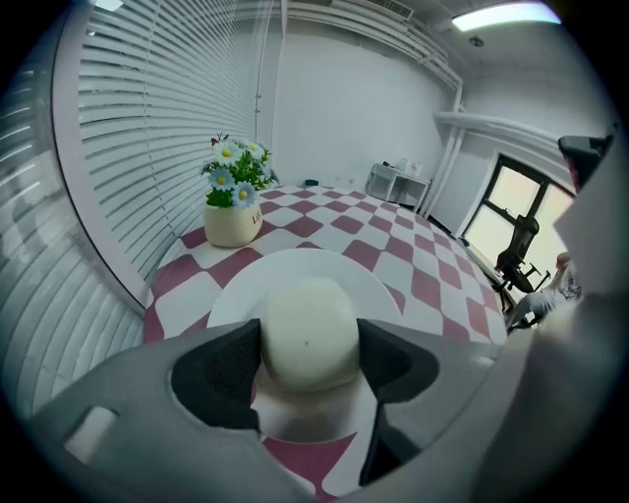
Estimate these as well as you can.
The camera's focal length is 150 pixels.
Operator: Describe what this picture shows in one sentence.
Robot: A gripper with black fingertips holds a rounded, pale object above a white plate on a red and white checkered surface, with a pot of flowers beside window blinds and a person in the background at the right.
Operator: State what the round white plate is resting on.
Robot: A red and white checkered surface.
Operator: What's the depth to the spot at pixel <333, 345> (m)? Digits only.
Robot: 0.075
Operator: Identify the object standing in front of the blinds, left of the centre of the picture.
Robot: It is a cream-coloured pot of white and blue daisy-like flowers.
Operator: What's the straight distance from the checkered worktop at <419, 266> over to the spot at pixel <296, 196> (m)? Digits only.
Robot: 0.408
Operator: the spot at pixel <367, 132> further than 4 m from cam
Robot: No.
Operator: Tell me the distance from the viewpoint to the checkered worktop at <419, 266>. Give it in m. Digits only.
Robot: 0.272
